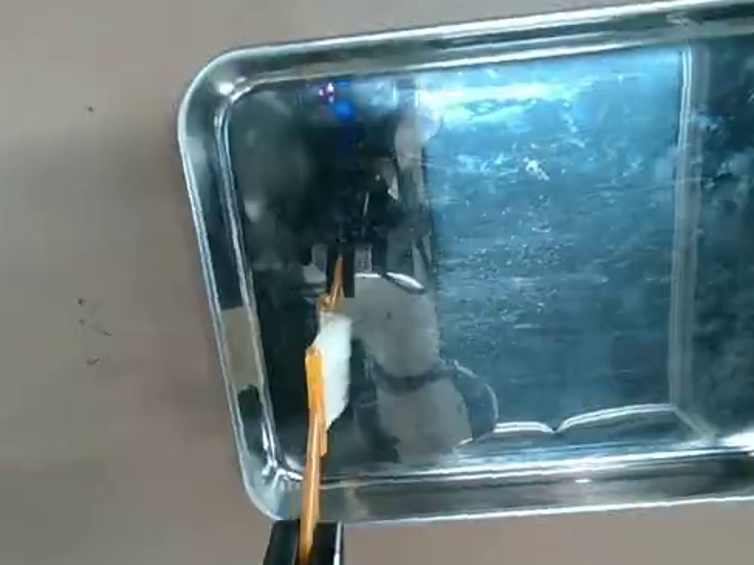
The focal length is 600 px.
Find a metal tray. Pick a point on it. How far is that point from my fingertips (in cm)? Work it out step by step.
Where the fingertips would meet: pixel (313, 546), depth ≈ 15.6 cm
Metal tray: pixel (582, 203), depth ≈ 24.1 cm
Ahead = object depth − fingertip depth = 24.1 − 15.6 = 8.5 cm
Right of the fingertips ≈ 10.4 cm
Down from the fingertips ≈ -10.8 cm
Total distance = √(ahead² + right² + down²) = √(8.5² + 10.4² + (-10.8)²) = 17.2 cm
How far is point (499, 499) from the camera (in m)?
0.283
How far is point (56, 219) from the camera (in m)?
0.248
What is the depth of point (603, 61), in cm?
22.1
